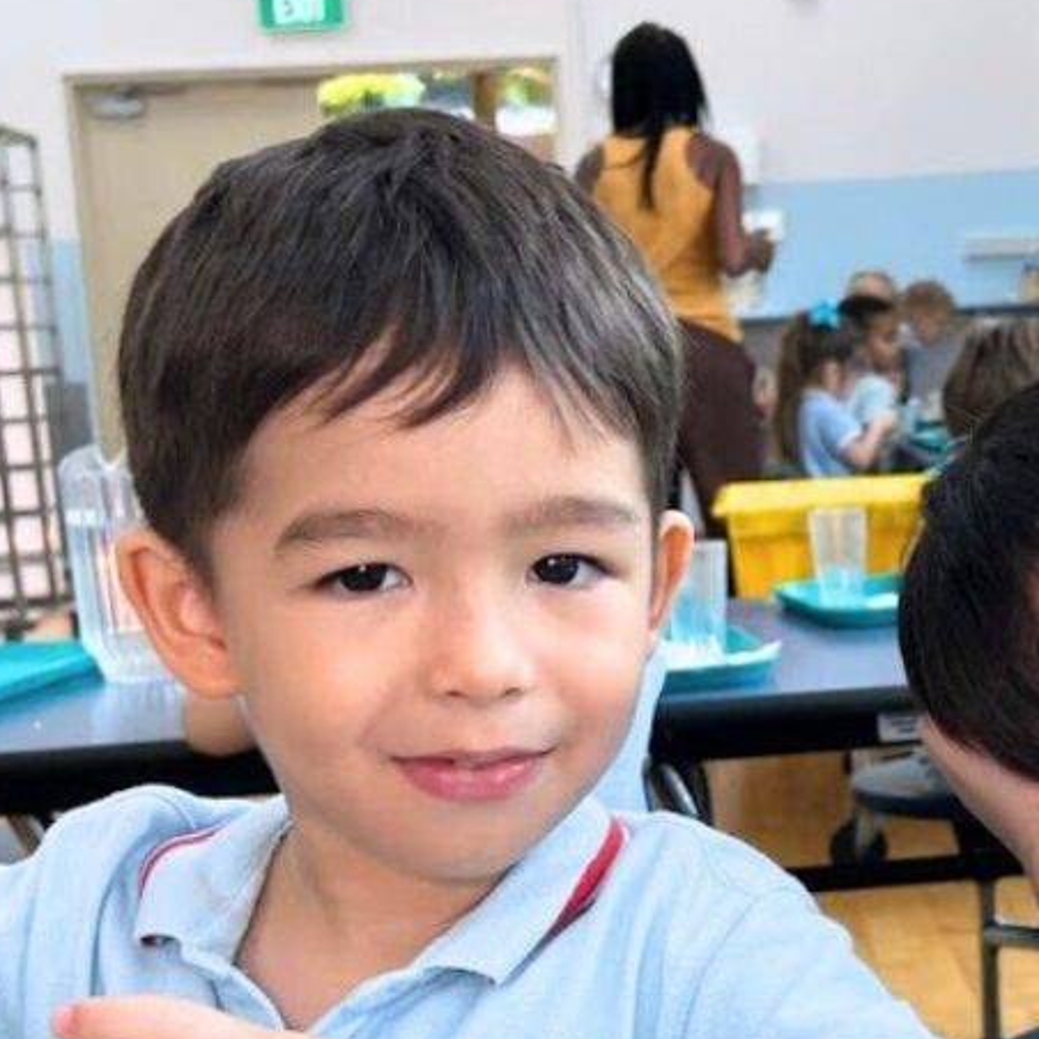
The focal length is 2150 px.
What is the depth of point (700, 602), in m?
2.113
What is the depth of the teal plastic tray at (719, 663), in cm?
193.4
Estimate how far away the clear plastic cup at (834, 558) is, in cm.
248.4
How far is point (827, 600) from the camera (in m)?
2.348
